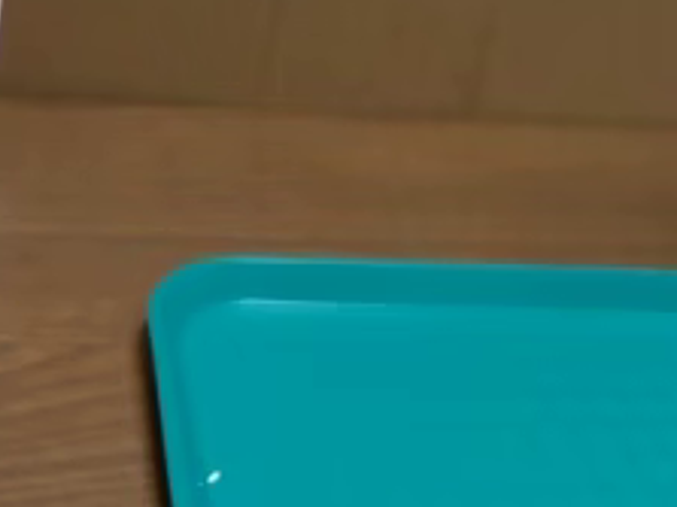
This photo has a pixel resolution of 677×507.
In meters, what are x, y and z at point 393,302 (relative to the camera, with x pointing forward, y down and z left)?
(0.462, 0.022, -0.022)

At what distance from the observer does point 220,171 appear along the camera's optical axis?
21.72 inches

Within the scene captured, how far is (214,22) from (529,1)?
0.200 m

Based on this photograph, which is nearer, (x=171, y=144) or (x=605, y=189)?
(x=171, y=144)

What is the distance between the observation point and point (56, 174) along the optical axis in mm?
512

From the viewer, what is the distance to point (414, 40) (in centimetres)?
64.5

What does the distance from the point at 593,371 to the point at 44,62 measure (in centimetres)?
35.3

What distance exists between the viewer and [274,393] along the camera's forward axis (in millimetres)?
389

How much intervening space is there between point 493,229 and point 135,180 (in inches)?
7.59

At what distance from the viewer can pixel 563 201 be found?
60.2cm

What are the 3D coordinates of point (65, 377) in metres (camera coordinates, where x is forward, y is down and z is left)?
(0.374, 0.049, 0.106)

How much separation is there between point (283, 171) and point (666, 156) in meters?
0.268

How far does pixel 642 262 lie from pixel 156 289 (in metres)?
0.271

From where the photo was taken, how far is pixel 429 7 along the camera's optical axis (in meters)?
0.634

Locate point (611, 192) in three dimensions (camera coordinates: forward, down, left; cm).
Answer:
(62.3, -3.6, -15.4)

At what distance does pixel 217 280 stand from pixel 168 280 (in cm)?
2.7

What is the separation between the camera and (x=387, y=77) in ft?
2.142

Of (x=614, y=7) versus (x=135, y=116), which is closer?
(x=135, y=116)

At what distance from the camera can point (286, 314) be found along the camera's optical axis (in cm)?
43.9

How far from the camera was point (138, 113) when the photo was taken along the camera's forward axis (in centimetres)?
60.1
